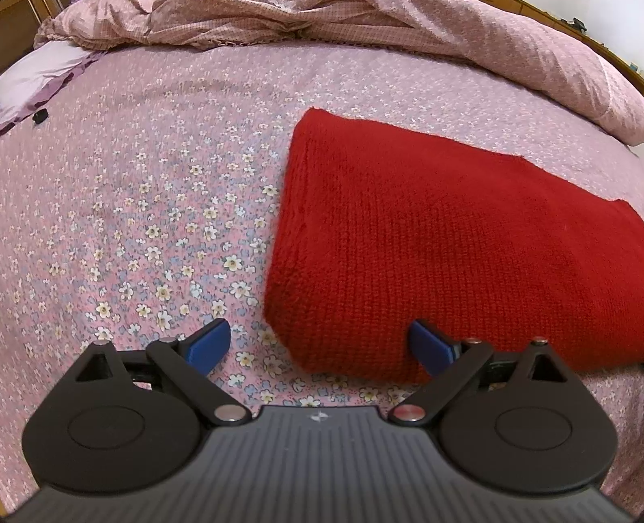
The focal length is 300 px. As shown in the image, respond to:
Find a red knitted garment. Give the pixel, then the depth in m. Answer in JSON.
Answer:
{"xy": [442, 241], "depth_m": 0.169}

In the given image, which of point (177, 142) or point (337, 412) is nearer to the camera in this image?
point (337, 412)

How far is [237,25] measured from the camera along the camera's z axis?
1.397 ft

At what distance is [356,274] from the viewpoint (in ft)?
0.50

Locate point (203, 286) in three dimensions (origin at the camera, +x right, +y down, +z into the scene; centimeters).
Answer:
(-7.4, 1.6, 17.8)

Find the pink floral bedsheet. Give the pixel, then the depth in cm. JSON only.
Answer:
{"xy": [139, 200], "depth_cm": 21.3}

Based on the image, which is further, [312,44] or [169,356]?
[312,44]

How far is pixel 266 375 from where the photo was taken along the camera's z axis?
155 millimetres

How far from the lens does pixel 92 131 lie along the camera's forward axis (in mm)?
271

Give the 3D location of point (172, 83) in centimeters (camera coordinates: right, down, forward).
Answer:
(-21.6, -25.5, 34.3)

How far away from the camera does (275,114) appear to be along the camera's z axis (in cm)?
29.7

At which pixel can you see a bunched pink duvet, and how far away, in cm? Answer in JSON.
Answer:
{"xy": [362, 34], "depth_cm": 44.9}

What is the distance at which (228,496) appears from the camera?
38mm

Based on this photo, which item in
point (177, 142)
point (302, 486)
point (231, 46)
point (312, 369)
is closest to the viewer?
point (302, 486)

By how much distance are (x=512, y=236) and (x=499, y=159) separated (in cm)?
12.8

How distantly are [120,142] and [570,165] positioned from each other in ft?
2.00

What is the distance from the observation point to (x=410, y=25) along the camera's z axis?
43.1 cm

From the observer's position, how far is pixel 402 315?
14.4 cm

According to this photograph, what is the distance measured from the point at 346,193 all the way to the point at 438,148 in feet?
0.40

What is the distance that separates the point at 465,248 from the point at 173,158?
0.25 metres
